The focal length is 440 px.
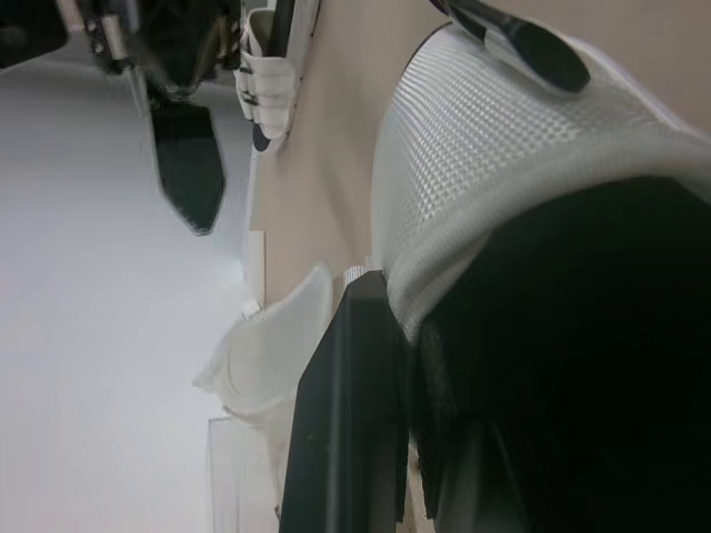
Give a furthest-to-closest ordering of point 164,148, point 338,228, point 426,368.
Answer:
point 338,228, point 164,148, point 426,368

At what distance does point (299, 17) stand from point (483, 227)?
44.8 cm

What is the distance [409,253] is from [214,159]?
15.3 centimetres

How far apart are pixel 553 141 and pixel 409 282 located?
0.094ft

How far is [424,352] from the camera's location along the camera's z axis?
6.3cm

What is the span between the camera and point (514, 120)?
0.069 m

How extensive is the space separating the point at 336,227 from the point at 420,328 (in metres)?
0.331

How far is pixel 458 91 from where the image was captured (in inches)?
3.45

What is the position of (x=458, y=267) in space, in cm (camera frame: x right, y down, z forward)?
(1.5, 0.0, 6.4)

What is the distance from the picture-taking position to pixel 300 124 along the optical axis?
0.506 metres

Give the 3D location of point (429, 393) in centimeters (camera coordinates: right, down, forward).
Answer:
(1.0, 1.8, 6.1)

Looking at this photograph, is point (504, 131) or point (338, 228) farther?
point (338, 228)

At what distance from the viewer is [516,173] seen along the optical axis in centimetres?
6.1

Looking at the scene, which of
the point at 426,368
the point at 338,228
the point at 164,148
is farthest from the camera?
the point at 338,228

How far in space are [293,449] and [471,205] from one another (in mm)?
42

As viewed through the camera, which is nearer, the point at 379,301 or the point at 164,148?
the point at 379,301

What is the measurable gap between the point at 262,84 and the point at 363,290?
475mm

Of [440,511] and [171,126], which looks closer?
[440,511]

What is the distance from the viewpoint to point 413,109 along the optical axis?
0.325 feet

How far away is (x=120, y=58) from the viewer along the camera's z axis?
0.595 ft

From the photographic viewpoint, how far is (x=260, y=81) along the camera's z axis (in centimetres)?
48.3

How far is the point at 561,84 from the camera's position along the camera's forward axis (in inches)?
2.60

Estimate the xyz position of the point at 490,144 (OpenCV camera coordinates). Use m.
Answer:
(0.021, -0.019, 0.069)
